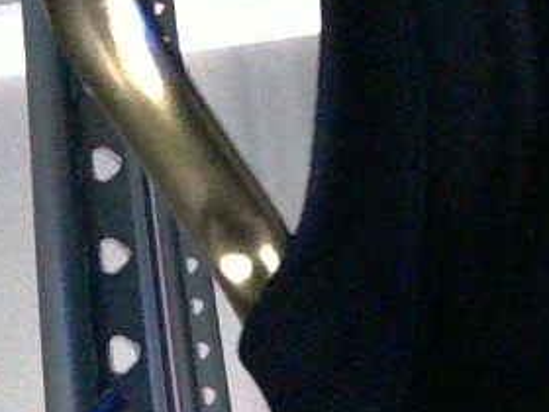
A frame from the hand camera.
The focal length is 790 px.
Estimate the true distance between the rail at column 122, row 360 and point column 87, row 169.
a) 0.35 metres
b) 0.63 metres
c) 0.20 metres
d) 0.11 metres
d) 0.11 metres
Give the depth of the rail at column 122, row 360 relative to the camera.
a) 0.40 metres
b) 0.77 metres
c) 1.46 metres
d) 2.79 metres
a) 0.40 metres
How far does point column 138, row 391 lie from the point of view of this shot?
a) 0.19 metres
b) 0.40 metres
b) 0.40 metres
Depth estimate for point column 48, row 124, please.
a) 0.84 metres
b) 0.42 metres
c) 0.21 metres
b) 0.42 metres
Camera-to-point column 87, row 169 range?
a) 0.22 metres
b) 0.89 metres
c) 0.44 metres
c) 0.44 metres
